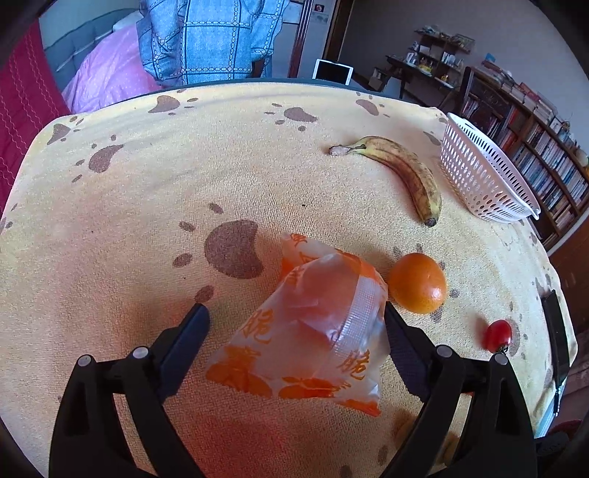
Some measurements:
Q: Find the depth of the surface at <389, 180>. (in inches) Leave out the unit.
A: 8.3
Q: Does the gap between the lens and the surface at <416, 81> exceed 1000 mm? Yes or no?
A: yes
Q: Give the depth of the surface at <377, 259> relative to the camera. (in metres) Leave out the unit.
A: 0.156
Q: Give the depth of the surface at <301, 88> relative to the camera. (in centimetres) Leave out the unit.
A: 29.0
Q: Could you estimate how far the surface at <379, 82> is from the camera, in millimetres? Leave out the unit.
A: 2541
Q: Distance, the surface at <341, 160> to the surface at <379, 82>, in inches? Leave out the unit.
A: 137.1
